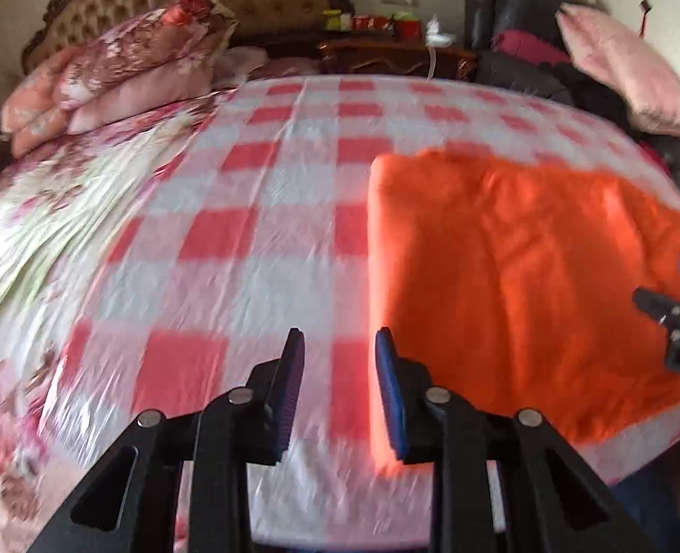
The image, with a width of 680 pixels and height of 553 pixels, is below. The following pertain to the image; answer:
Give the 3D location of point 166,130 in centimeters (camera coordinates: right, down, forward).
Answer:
(-44.8, -36.7, 63.6)

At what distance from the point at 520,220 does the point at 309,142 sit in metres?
0.203

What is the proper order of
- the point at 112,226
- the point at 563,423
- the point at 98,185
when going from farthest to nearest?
1. the point at 98,185
2. the point at 112,226
3. the point at 563,423

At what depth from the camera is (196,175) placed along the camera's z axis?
0.842 feet

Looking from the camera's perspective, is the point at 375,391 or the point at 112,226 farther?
the point at 112,226

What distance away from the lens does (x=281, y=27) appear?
992 millimetres

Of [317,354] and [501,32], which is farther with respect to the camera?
[501,32]

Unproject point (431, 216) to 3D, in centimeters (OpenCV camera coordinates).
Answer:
(6.1, -4.0, 19.8)

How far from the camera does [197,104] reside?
744mm

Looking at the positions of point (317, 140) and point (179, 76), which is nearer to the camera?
point (317, 140)

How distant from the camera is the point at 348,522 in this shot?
10.3 centimetres

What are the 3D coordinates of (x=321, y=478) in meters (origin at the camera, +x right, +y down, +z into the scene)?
(-0.008, 0.091, 0.118)

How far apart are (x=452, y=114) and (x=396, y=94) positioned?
3.61 inches

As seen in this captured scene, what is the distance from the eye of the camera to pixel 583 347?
13.3cm

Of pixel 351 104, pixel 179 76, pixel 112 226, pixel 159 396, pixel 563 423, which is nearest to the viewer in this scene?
pixel 563 423

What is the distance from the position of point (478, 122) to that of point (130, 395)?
1.395 ft

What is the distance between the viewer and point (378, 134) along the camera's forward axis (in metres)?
0.288

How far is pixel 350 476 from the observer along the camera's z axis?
0.118 meters

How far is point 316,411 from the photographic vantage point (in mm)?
138

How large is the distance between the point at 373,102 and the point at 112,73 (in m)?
0.913

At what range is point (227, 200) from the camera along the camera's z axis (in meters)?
0.230

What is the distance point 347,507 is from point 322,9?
4.847 ft

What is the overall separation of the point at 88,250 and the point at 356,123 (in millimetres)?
444
